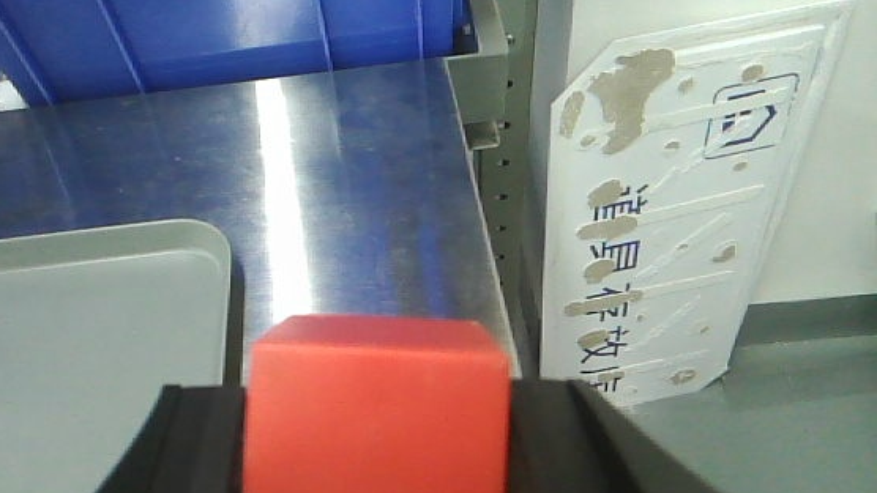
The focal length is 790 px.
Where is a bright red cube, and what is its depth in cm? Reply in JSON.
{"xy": [376, 465], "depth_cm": 9.7}
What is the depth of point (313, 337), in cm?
10.1
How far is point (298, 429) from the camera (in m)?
0.097
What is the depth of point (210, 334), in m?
0.386
